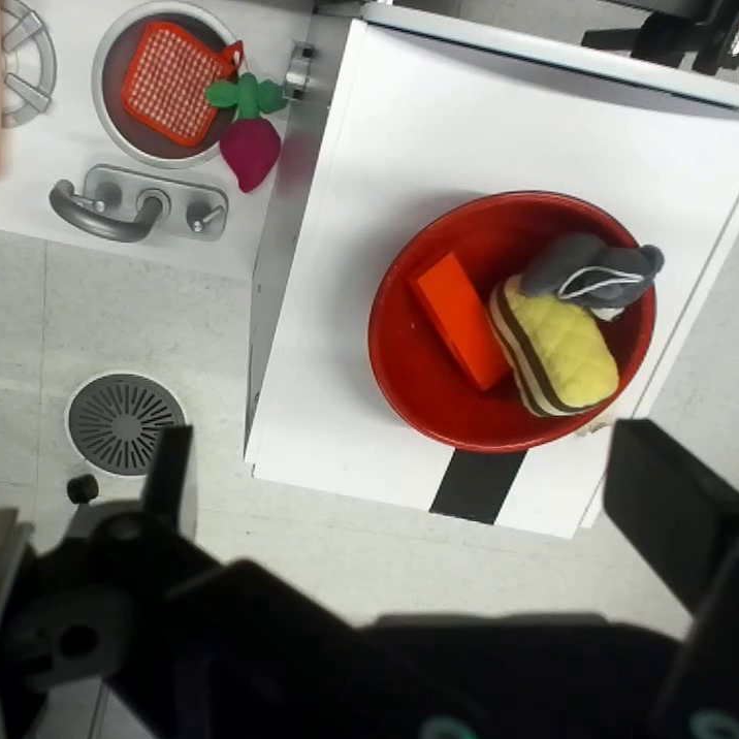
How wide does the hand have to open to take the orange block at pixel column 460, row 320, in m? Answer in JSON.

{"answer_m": 0.033}

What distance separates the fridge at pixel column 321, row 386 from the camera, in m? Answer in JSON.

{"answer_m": 0.508}

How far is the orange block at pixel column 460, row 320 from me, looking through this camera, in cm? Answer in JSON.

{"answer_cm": 46.3}

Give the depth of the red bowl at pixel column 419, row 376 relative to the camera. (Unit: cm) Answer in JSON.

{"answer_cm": 48.8}

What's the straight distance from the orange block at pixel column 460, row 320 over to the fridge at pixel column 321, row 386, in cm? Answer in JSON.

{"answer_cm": 10.2}

